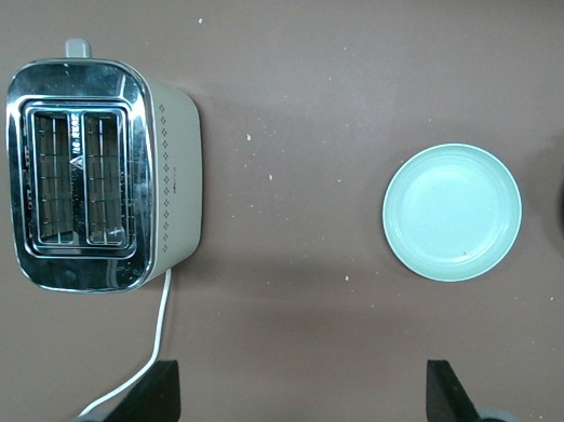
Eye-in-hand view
Which way is the toaster seen at (105, 154) from the fingertips, left or right, and how far in millimeters? Use signs: + is right. -> -239
Please estimate how far the toaster seen at (105, 154) lies ahead of the gripper tips along its pointing axis. Use millimeters. -> 304
